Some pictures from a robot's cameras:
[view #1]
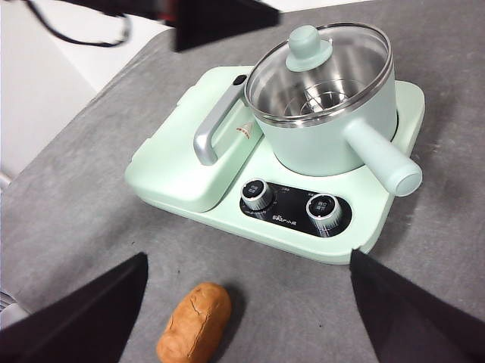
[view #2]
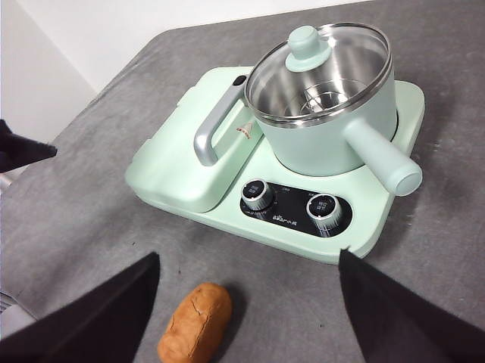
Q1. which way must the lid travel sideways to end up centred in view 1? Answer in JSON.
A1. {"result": "left"}

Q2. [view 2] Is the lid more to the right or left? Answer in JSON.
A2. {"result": "right"}

